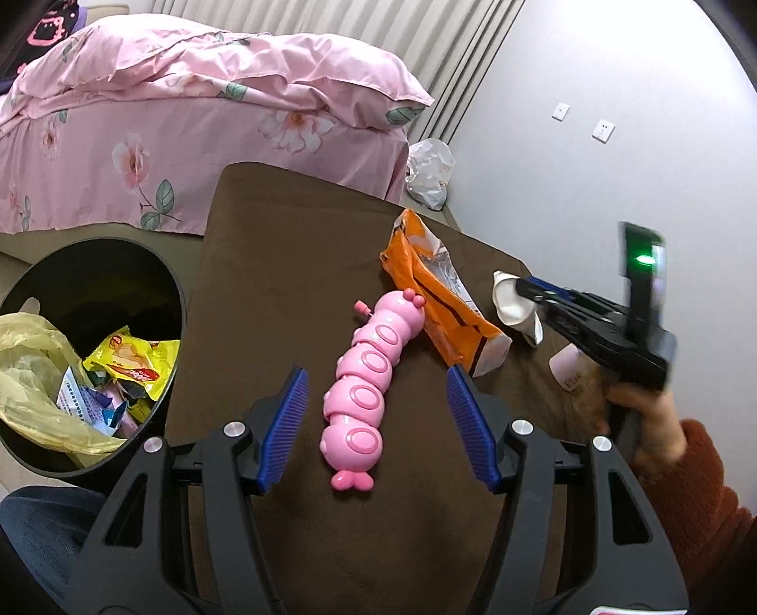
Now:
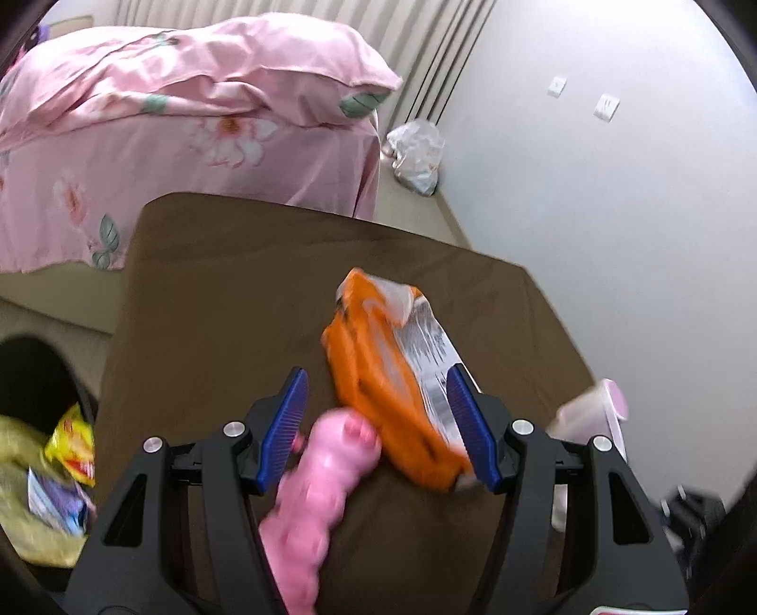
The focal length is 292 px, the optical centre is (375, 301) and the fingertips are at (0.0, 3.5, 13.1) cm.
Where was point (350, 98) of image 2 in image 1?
[394, 109]
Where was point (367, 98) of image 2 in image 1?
[408, 111]
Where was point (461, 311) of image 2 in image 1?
[469, 275]
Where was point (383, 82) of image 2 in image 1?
[421, 100]
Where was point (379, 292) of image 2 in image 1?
[422, 227]
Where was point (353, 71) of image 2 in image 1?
[398, 90]
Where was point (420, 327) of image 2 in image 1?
[441, 269]
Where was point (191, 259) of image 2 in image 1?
[276, 204]
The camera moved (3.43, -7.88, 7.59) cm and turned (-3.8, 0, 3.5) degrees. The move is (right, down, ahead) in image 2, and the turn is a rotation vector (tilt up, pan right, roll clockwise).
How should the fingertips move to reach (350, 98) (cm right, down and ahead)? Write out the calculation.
In image 1: (394, 109)
Lens distortion: too large to triangulate
Depth by eye ≈ 23.6 cm
Right of the camera ≈ -2.5 cm
Down from the camera ≈ -20.1 cm
From the fingertips = (right, down, depth) - fingertips = (-2.5, -20.1, 23.6) - (0.0, 3.5, 13.1) = (-2.5, -23.6, 10.5) cm
Is that point where the fingertips would close? no
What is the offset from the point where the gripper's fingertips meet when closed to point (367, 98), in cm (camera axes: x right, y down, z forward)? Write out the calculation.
In image 1: (408, 111)
Lens distortion: too large to triangulate
Depth by eye ≈ 23.3 cm
Right of the camera ≈ -0.7 cm
Down from the camera ≈ -19.8 cm
From the fingertips = (right, down, depth) - fingertips = (-0.7, -19.8, 23.3) - (0.0, 3.5, 13.1) = (-0.7, -23.3, 10.2) cm
Is that point where the fingertips would close? no
